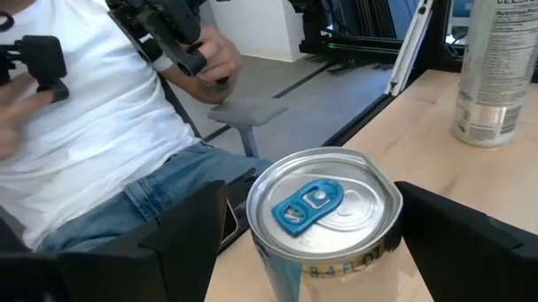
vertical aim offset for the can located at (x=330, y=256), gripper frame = 0.3 centimetres down
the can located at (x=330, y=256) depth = 8.2 centimetres
